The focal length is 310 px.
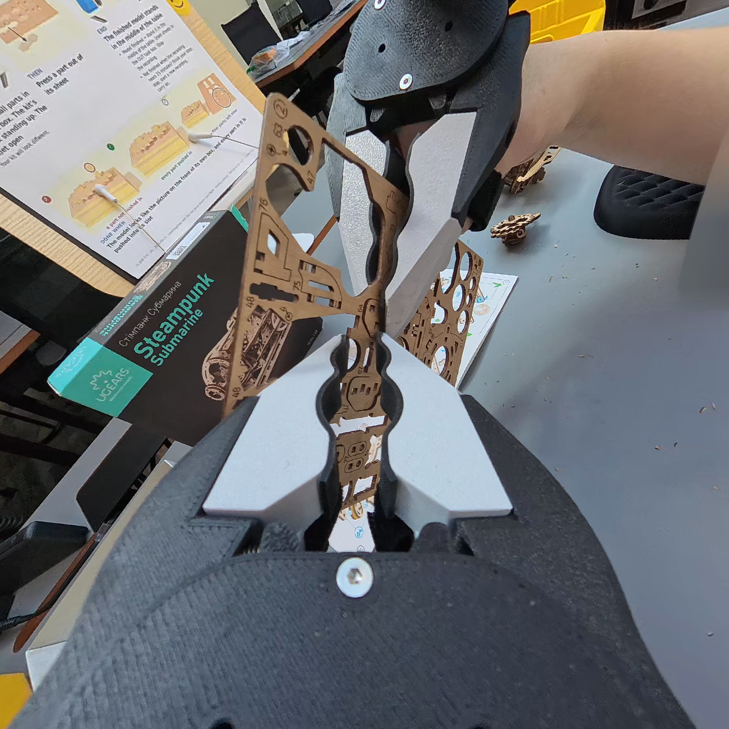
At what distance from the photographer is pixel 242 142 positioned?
39.7 centimetres

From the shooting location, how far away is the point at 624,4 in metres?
1.80

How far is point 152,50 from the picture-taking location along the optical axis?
1.136ft

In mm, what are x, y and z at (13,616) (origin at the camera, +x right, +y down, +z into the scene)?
(-399, 286, 348)

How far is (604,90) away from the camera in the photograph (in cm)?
17.8

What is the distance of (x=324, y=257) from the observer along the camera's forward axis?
1.601 ft

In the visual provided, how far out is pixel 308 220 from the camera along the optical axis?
0.58m

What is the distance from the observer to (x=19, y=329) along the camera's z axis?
120.9cm

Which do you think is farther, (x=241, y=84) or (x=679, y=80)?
(x=241, y=84)

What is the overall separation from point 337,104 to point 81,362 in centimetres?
23.3

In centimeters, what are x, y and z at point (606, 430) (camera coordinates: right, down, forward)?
(16.9, 4.6, 21.4)

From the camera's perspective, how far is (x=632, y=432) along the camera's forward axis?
20.7 centimetres

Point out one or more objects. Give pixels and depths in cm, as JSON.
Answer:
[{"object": "tabletop", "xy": [592, 394], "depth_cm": 23.0}]

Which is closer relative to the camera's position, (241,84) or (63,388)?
(63,388)

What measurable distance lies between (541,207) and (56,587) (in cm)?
69.4

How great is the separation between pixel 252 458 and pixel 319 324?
32.5 cm

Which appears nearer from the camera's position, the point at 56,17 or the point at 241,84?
the point at 56,17
